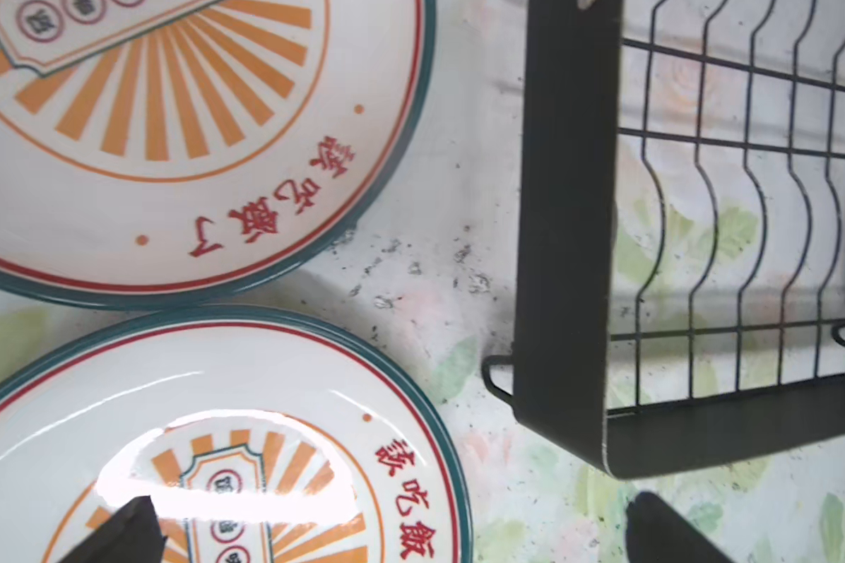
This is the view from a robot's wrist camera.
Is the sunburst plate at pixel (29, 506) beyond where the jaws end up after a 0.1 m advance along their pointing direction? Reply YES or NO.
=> NO
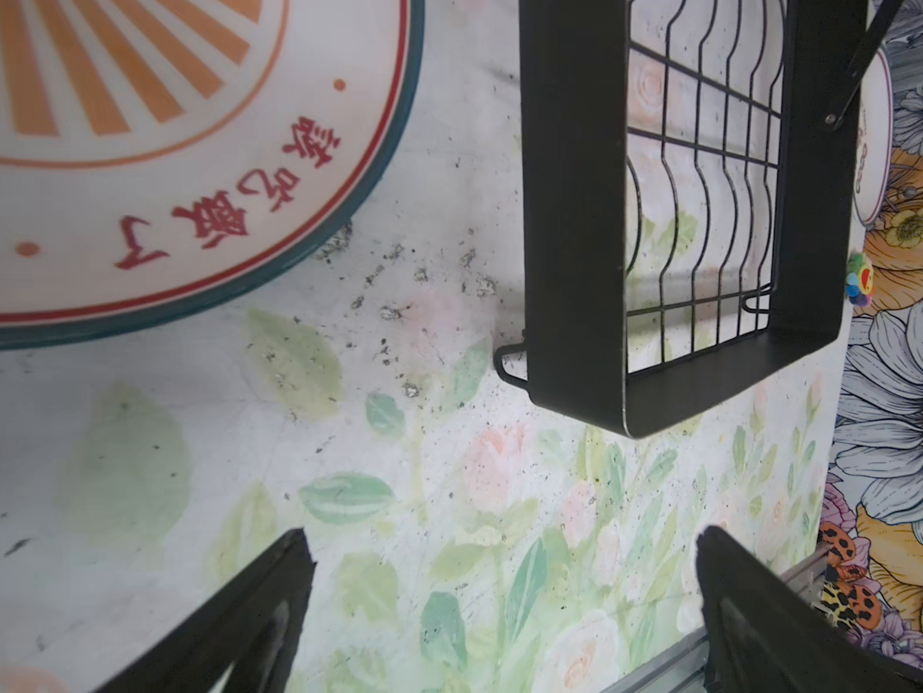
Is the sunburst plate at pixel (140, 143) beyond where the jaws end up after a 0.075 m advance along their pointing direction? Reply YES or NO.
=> NO
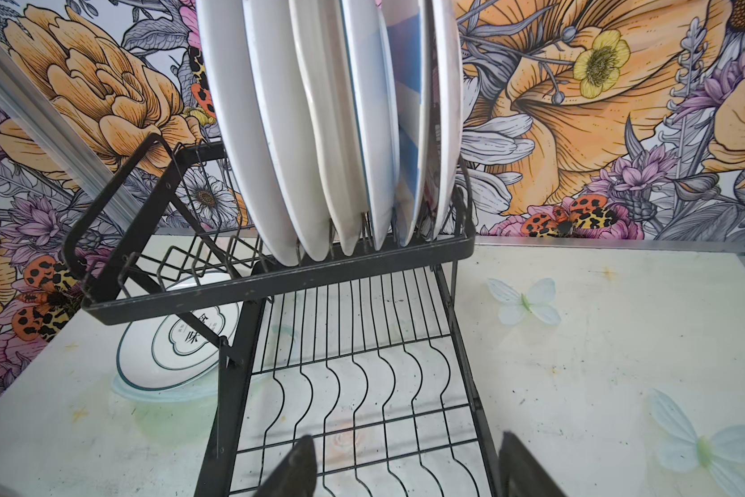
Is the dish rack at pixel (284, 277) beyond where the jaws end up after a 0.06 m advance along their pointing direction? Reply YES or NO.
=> YES
